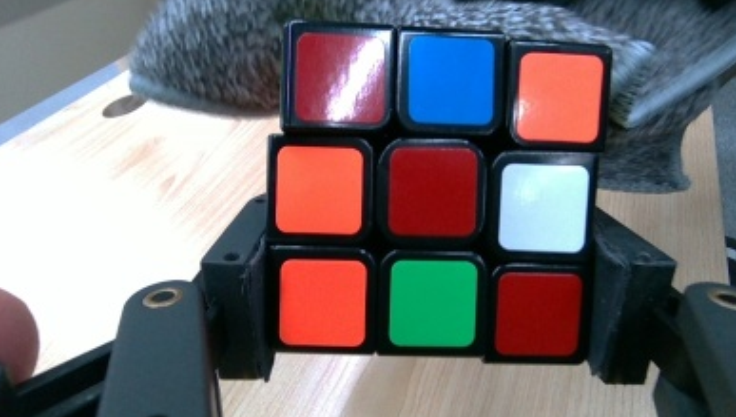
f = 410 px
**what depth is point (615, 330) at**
About 0.075 m.

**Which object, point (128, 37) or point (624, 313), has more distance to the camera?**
Point (128, 37).

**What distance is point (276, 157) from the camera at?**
About 0.080 m.

